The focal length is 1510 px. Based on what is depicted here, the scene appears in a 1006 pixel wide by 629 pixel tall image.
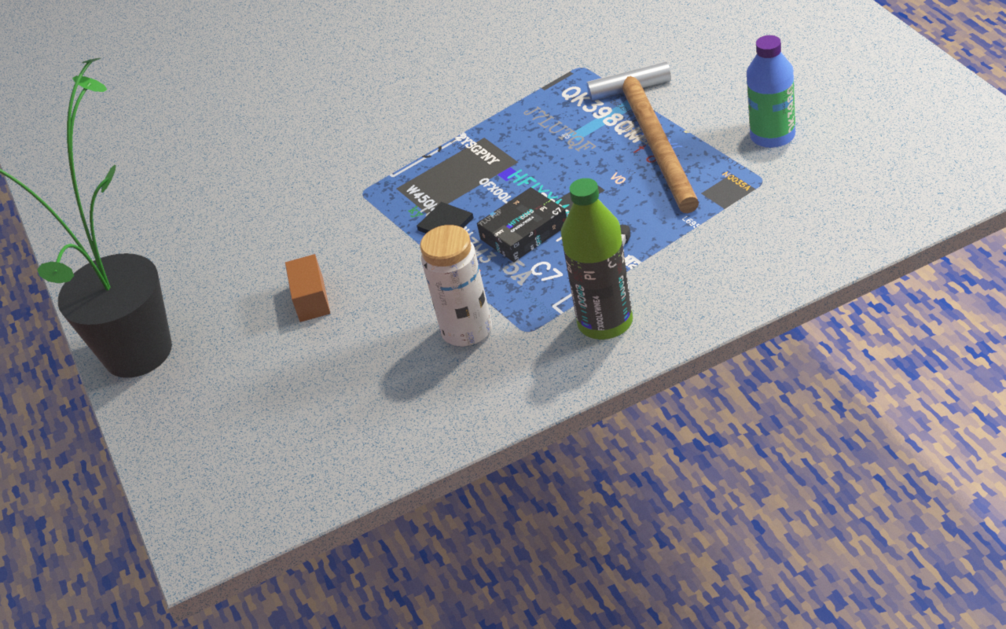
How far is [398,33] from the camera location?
2218mm

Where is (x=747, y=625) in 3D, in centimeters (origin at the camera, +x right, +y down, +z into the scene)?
(37.3, 47.5, 230.1)

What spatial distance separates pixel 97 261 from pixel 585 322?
55.7cm

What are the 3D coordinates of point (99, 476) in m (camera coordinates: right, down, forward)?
(-0.737, 0.296, 2.748)

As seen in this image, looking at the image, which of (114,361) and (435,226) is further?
(435,226)

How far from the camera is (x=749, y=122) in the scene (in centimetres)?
189.5

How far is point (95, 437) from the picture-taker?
2822 mm

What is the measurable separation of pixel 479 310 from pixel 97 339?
43.8 cm

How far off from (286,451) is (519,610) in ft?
2.77

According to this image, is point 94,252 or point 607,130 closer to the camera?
point 94,252

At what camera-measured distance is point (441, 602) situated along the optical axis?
242.4 cm

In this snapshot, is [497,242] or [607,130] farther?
[607,130]

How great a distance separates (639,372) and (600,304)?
85 millimetres

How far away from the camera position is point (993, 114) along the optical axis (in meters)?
1.87

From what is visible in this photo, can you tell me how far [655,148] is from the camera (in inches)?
74.50

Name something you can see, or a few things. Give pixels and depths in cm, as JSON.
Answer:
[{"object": "tile", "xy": [445, 218], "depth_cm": 188.1}, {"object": "bottle", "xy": [770, 94], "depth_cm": 183.3}]

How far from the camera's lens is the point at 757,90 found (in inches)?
72.30

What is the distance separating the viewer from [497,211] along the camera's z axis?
1842 millimetres
